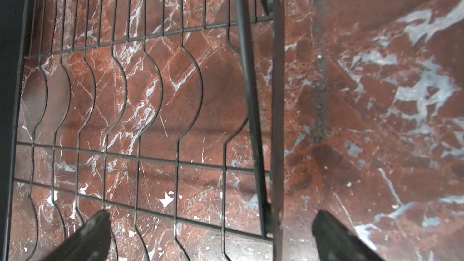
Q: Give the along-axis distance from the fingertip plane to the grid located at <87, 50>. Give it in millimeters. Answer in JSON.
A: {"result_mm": 172}
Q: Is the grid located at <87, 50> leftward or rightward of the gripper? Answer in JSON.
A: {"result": "left"}
